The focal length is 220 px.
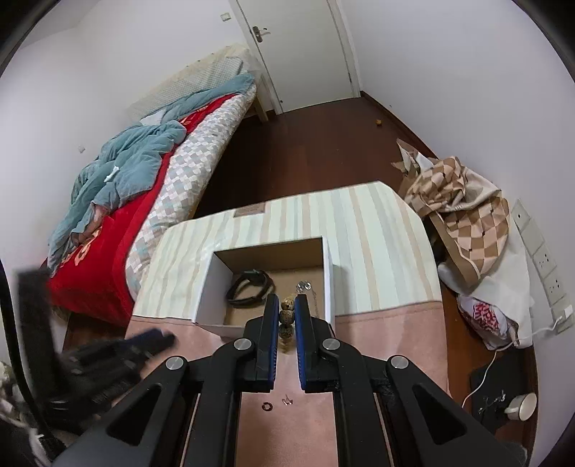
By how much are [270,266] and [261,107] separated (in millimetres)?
2106

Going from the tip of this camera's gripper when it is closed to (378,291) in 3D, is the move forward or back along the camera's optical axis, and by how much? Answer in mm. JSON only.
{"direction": "forward", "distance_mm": 160}

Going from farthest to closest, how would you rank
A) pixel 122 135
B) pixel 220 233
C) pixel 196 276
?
pixel 122 135, pixel 220 233, pixel 196 276

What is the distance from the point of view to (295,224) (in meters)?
0.41

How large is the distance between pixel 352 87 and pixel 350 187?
211.4 centimetres

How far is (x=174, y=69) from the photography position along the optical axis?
4.968 ft

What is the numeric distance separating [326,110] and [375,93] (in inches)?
20.36

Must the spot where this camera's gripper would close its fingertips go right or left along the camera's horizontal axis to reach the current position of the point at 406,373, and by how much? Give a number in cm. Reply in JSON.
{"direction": "right", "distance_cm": 3.7}

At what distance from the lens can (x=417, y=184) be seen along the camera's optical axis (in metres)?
0.64

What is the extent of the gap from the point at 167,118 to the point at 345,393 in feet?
7.52

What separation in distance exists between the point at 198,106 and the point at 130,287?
1.63 metres

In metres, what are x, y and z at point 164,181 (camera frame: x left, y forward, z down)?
(0.438, 0.688, -0.225)

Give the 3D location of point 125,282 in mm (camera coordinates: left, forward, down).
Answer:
(409, 451, 99)

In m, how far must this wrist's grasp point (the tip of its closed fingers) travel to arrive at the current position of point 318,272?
0.21

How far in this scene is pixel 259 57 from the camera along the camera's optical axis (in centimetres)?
154.8

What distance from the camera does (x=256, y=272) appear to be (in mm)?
332

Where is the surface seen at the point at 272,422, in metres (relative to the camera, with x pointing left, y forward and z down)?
(0.017, 0.218, 0.230)

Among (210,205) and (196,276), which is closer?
(196,276)

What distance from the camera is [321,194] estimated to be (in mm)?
438

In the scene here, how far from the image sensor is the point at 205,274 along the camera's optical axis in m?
0.31

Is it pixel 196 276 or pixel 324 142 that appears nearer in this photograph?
pixel 196 276

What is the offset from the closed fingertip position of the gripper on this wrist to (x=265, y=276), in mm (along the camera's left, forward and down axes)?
(32, 201, 12)

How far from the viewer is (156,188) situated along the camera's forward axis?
653 millimetres

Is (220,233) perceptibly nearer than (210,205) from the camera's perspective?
Yes

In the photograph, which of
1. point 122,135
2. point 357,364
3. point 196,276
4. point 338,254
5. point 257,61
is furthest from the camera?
point 257,61

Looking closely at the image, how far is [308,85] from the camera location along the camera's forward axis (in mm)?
1815

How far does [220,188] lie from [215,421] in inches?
60.27
